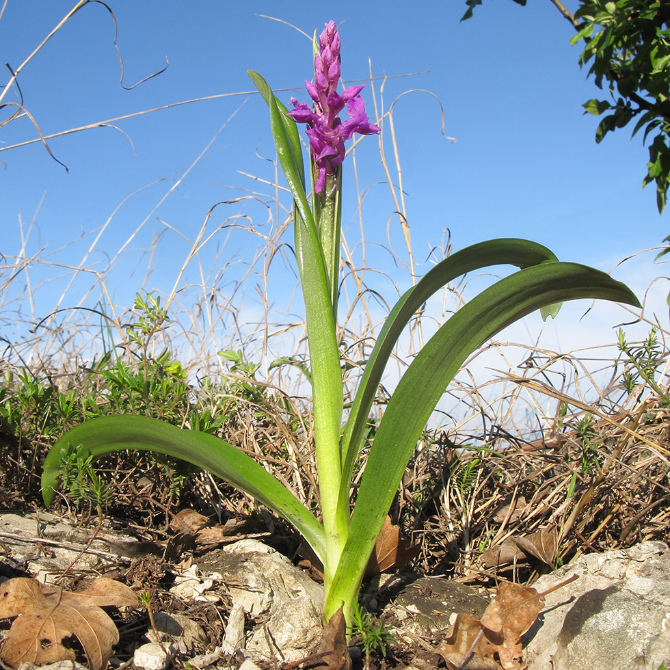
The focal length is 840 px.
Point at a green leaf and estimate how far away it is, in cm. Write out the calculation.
Pixel: (435, 385)
Edges: (325, 609), (555, 262)
Size in pixels = √((555 - 325)² + (609 - 262)²) = 416 px
Physical size ≈ 15.1 cm
Depth = focal length × physical size / size in pixels = 840 × 15.1 / 416 = 30.5 cm
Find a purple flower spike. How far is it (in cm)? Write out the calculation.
Pixel: (329, 110)
Edges: (320, 192), (331, 21)
Size in pixels = √((331 - 320)² + (192 - 21)²) = 171 px
Physical size ≈ 6.8 cm
Depth = focal length × physical size / size in pixels = 840 × 6.8 / 171 = 33.4 cm
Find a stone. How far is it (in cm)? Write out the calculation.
Pixel: (271, 598)
Edges: (228, 545), (313, 651)
Size in pixels = √((313 - 228)² + (651 - 545)²) = 136 px
Physical size ≈ 5.1 cm
Depth = focal length × physical size / size in pixels = 840 × 5.1 / 136 = 31.5 cm
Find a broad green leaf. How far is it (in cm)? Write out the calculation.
Pixel: (318, 329)
Edges: (260, 76), (328, 571)
Size in pixels = √((328 - 260)² + (571 - 76)²) = 500 px
Physical size ≈ 19.7 cm
Depth = focal length × physical size / size in pixels = 840 × 19.7 / 500 = 33.1 cm
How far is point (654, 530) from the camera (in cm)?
35.5
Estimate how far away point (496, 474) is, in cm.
38.6
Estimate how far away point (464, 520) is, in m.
0.365
